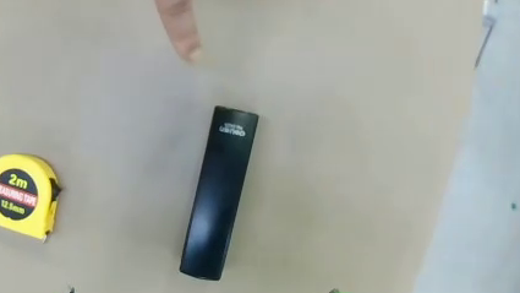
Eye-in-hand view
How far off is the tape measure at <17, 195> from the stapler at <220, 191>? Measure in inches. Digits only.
6

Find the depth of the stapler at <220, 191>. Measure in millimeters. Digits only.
281

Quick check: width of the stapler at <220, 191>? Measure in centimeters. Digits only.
3

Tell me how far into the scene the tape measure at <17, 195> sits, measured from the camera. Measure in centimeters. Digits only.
31

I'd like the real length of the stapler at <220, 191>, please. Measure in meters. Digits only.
0.11

